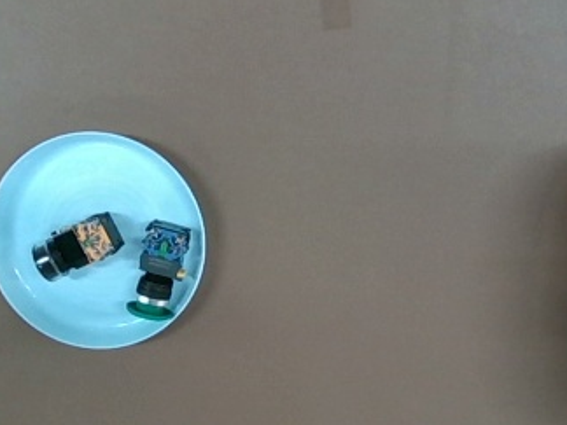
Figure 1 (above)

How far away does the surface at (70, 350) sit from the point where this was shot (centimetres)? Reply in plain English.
That's 59.8 cm.
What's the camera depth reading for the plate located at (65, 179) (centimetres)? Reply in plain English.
Approximately 57.1 cm.
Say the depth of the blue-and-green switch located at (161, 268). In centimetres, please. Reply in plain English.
About 55.5 cm.
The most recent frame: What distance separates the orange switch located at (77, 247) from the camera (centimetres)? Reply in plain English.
Roughly 55.3 cm from the viewpoint.
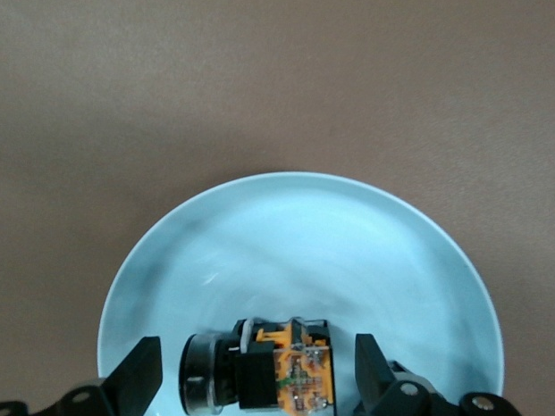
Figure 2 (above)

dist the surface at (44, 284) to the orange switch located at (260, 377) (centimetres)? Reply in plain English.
The distance is about 12.2 cm.
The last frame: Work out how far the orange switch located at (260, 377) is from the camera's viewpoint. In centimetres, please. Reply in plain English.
The camera is 14.6 cm from the orange switch located at (260, 377).
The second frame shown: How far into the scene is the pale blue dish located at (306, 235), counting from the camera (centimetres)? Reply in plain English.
That's 16.2 cm.
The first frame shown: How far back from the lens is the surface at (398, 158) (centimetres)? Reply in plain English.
I'd estimate 56.2 cm.
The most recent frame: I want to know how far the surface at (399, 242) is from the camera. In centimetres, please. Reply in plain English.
Roughly 15.7 cm from the viewpoint.
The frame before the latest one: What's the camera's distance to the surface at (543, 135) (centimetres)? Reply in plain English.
Roughly 55.6 cm.
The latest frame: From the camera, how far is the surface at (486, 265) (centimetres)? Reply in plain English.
The surface at (486, 265) sits about 15.9 cm away.
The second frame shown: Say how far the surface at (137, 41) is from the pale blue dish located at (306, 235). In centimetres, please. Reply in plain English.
That's roughly 11.8 cm.
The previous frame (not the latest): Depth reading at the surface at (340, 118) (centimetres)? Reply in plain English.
About 55.8 cm from the camera.
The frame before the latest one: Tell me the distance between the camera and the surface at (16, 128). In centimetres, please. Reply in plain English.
The depth is 56.7 cm.
